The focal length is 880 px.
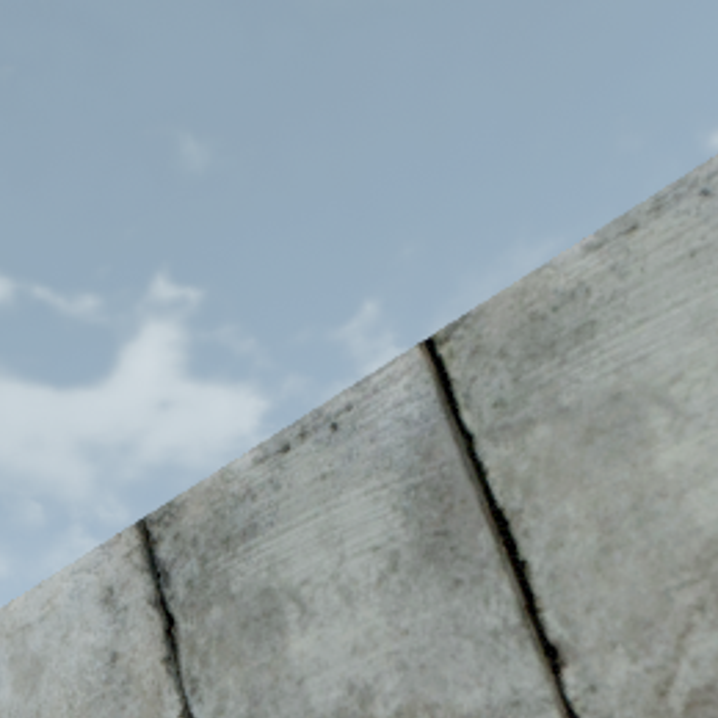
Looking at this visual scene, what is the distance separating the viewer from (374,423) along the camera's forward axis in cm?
267

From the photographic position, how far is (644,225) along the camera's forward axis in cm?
243

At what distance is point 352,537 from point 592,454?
2.44ft

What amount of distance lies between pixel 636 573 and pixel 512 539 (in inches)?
13.5

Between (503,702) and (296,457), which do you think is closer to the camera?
(503,702)

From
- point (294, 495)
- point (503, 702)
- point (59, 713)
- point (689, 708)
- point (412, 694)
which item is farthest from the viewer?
point (59, 713)

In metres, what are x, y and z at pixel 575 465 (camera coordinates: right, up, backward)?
(0.56, -0.29, -2.29)

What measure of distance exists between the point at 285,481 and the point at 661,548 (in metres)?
1.19

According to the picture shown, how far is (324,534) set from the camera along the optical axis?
263 centimetres

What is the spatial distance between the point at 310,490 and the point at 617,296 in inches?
41.2

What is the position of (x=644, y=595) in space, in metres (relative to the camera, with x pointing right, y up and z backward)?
(0.70, -0.58, -2.07)

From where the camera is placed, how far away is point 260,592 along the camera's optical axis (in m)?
2.68

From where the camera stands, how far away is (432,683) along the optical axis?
2.27 meters

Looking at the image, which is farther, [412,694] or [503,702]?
[412,694]

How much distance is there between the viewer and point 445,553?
2.39m

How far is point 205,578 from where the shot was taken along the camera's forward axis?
2818 millimetres

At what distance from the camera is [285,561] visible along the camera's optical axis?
8.76 feet

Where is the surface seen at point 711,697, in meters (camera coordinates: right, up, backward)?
(0.81, -0.77, -1.90)

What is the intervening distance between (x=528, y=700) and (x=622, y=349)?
3.07 ft

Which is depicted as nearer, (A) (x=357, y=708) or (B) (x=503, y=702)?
(B) (x=503, y=702)

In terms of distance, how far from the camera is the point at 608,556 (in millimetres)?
2152

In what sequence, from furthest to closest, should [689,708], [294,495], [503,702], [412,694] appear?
[294,495]
[412,694]
[503,702]
[689,708]

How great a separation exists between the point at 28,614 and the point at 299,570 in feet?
4.12
